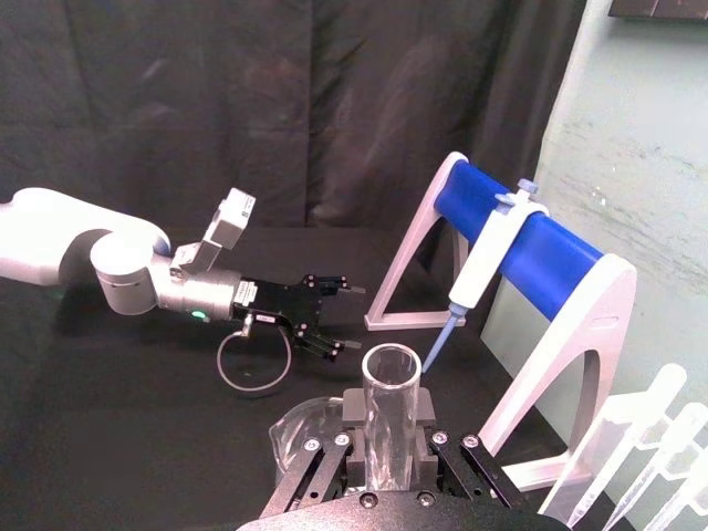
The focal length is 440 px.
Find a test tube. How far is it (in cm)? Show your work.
Pixel: (389, 365)
Endpoints: (366, 416), (416, 416)
Size in pixels = 416 − 366 = 50 px
Real size ≈ 1.6 cm
Depth = focal length × real size / size in pixels = 440 × 1.6 / 50 = 14.1 cm
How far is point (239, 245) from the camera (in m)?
0.842
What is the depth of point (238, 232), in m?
0.386
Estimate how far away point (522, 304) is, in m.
1.004
